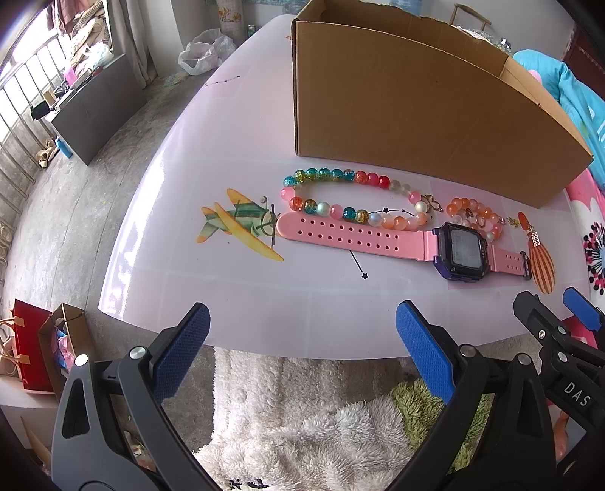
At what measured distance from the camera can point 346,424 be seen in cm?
14.3

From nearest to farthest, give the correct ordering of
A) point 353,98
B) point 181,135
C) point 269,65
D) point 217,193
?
point 353,98 → point 217,193 → point 181,135 → point 269,65

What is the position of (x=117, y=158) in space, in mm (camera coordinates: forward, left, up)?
(815, 932, 408)

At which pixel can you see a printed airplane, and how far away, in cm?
[242, 226], 17.6 cm

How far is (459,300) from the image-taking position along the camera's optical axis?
159mm

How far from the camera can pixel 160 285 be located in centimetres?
15.3

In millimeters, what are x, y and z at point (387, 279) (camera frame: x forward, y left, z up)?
(166, -61, -29)

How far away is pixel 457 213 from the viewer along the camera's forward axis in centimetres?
18.0

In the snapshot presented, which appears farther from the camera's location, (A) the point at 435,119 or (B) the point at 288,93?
(B) the point at 288,93

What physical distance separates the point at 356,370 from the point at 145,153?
44.57 inches

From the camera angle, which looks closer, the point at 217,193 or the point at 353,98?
the point at 353,98

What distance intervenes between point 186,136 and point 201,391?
0.613 meters

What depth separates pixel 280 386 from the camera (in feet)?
0.522

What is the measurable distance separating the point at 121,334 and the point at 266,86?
77.3cm

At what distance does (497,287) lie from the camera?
6.39 inches

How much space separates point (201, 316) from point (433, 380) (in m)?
0.110

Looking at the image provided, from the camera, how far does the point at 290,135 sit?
218 millimetres

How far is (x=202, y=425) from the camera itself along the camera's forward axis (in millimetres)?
451
